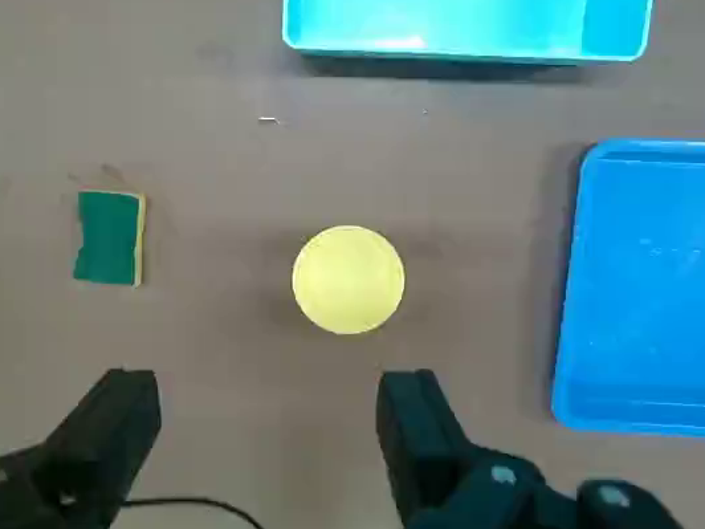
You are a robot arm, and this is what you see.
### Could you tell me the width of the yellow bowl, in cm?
around 11.6cm

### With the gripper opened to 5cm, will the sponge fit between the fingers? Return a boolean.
false

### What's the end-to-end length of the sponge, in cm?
around 10.6cm

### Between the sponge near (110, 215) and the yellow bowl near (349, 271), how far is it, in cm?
around 27.5cm

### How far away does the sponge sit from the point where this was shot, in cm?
around 57.9cm

